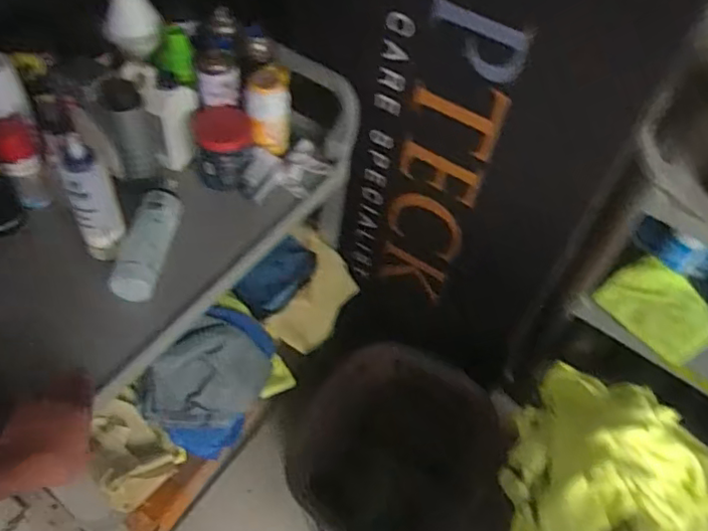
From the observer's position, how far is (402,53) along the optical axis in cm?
100.6

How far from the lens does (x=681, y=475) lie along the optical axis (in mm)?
1140

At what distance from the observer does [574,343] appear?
159.9cm

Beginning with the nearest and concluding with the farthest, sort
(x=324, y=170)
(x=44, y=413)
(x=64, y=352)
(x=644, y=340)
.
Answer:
(x=44, y=413)
(x=64, y=352)
(x=324, y=170)
(x=644, y=340)

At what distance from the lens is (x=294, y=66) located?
1076mm

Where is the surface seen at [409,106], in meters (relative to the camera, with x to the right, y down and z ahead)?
(0.098, -0.280, 1.075)

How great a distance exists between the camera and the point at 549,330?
1534mm

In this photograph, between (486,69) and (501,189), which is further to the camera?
(501,189)

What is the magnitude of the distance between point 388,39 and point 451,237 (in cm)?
40.5

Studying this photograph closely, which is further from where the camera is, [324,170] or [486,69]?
[324,170]

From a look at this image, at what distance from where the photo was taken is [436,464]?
1403 mm

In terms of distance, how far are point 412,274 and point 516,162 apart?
0.40 m

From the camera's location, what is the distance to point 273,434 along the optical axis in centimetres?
157.6

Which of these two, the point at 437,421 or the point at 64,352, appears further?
the point at 437,421

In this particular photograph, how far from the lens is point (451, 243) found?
4.020 ft

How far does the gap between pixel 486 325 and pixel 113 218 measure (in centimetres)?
83.9

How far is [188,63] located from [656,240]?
1.08 m

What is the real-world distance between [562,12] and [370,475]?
42.74 inches

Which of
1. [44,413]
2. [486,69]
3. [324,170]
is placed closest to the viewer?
[44,413]

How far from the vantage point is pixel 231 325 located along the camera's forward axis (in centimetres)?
104.0

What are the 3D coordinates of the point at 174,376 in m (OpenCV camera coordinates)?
(-0.291, 0.180, 0.990)

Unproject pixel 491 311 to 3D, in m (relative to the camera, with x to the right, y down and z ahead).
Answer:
(0.301, 0.100, 1.340)

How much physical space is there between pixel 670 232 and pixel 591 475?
615mm
